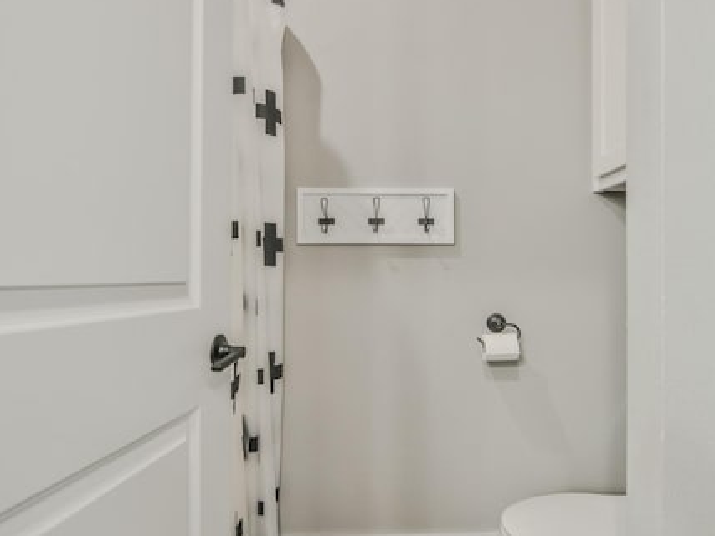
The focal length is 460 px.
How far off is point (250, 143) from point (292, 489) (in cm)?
122

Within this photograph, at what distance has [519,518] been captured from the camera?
1.23m

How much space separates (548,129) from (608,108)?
0.22 meters

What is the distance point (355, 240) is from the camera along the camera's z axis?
5.60ft

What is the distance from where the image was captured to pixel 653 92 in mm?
695

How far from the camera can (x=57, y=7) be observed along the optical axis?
2.03ft

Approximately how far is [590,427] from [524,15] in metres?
1.55

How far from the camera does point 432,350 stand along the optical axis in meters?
1.68

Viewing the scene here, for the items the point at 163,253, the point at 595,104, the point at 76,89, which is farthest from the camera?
the point at 595,104

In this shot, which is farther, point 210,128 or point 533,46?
point 533,46

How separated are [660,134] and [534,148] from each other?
3.32ft

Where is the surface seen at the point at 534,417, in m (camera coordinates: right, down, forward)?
(0.66, 0.55, 1.63)

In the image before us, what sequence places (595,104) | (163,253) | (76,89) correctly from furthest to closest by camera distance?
(595,104)
(163,253)
(76,89)

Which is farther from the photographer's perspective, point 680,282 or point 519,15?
point 519,15

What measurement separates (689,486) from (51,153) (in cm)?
101

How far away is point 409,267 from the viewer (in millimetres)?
1704

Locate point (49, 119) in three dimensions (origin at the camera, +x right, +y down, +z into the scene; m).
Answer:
(-0.36, -0.18, 0.61)

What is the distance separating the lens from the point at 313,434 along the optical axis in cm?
173

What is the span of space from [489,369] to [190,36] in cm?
135

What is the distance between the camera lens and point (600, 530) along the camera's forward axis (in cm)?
115

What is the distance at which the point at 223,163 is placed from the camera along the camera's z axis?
3.26 ft

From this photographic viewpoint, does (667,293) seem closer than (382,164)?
Yes

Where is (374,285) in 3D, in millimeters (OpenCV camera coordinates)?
(72, 64, 1718)
